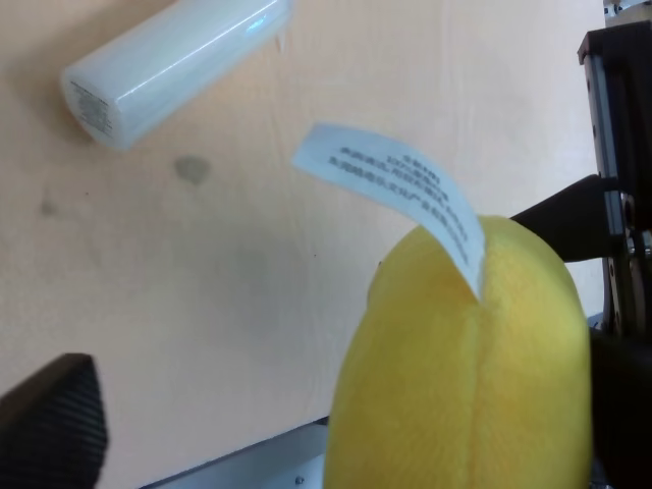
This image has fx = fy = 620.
Q1. Is the gripper currently to the right of the tube located at <168, 66>, so that it must move left?
1) No
2) Yes
A1. 2) Yes

Q2. I want to point straight at the tube located at <168, 66>. In my camera view, up or down?
1) up
2) down
A2. 1) up

Q3. Tell me the distance from the viewpoint to the tube located at <168, 66>.
1) 18.6in
2) 12.8in
3) 27.0in
A3. 2) 12.8in

